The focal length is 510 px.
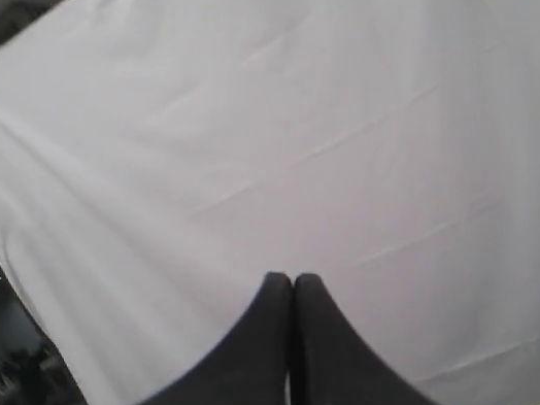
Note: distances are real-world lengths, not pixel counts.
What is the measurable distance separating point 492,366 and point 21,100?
34.16 inches

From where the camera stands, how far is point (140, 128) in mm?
808

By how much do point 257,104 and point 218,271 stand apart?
0.275 m

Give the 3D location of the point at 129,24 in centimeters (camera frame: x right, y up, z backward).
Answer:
(-21.7, 27.5, -78.3)

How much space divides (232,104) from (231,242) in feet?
0.726

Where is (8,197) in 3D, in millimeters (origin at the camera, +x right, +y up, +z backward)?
(-442, 9, -877)

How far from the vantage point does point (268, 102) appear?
0.769 meters

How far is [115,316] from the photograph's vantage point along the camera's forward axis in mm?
875

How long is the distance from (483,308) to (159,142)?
56.7 cm

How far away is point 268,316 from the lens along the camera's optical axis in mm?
94

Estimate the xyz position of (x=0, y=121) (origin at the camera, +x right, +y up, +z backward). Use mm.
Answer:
(-450, 137, -862)

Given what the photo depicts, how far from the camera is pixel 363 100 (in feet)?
2.441

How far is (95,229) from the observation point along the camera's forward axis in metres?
0.854

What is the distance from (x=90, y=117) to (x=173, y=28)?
7.85 inches

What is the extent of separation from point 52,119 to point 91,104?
7.7 cm

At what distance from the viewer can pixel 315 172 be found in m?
0.779

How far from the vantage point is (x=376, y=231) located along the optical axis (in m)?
0.785

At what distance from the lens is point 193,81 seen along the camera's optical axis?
0.778 m
